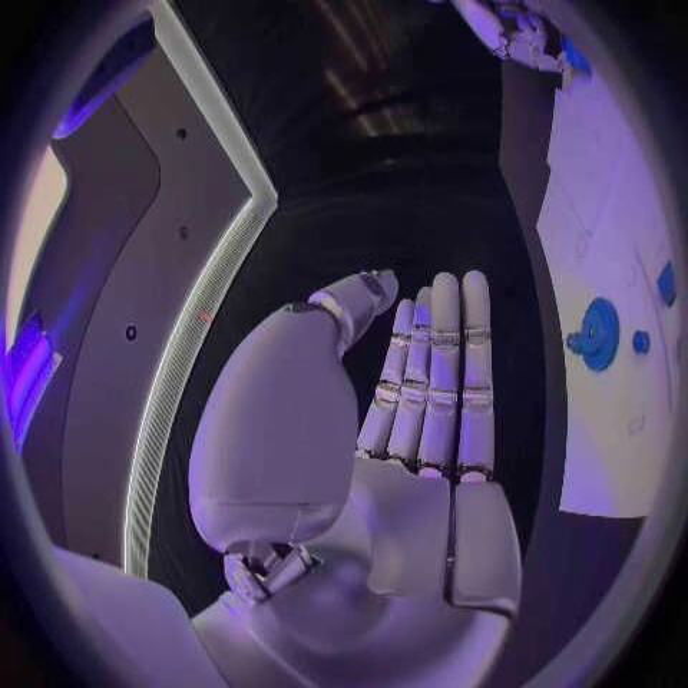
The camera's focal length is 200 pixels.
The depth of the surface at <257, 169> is 140.3 centimetres.
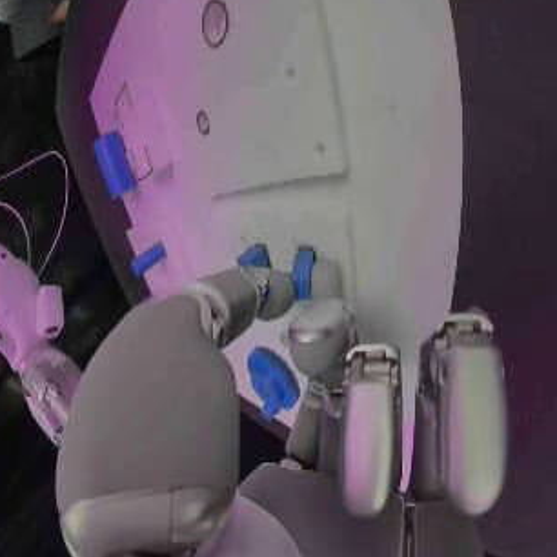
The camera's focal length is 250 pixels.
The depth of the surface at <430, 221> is 9.9 centimetres.
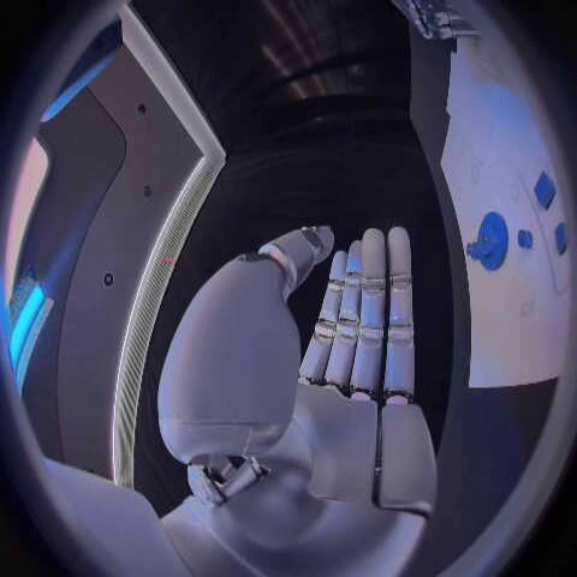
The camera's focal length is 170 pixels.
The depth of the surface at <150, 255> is 110.4 centimetres.
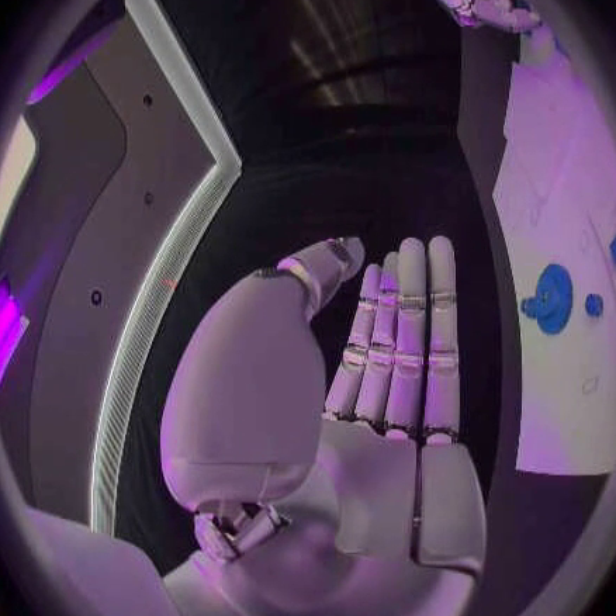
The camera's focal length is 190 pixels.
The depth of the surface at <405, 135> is 92.2 centimetres.
